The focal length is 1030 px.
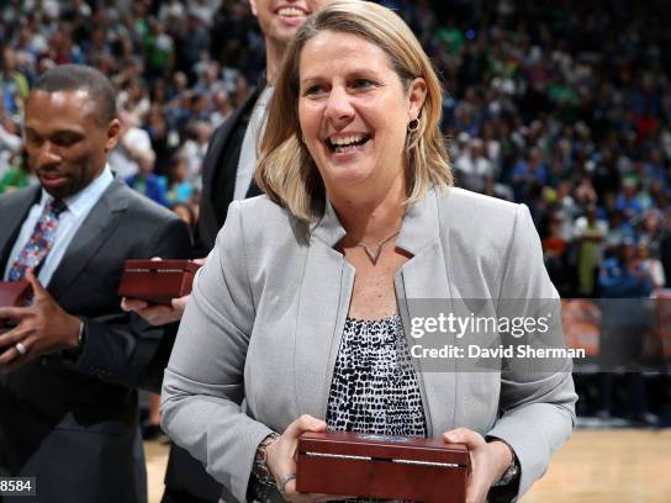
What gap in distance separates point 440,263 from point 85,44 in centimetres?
930

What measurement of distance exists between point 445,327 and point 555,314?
0.57 ft

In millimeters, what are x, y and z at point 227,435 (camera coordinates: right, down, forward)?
(-155, 265, 1475)

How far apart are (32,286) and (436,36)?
1290 cm

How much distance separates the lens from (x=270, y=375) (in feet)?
4.87

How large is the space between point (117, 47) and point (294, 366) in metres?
9.60

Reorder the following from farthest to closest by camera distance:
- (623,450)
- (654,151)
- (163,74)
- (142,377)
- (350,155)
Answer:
(654,151)
(163,74)
(623,450)
(142,377)
(350,155)

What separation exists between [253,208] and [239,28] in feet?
36.2

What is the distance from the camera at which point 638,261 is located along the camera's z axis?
8.17 meters

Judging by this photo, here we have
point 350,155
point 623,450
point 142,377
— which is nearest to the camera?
point 350,155

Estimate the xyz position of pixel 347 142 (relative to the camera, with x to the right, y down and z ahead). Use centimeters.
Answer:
(2, -16, 150)

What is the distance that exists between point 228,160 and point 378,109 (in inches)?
32.5

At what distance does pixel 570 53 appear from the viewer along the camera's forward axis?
1567 cm

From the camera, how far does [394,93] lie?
59.4 inches

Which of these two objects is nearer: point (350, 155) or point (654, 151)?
point (350, 155)

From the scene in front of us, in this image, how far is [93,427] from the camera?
2.21m

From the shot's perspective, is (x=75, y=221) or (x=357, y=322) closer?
(x=357, y=322)

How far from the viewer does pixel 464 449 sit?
1318 millimetres

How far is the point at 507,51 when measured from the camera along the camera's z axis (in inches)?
571

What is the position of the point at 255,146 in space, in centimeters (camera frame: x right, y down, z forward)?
(-16, -22, 210)

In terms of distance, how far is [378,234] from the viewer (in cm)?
159

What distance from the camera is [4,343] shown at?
2.03m
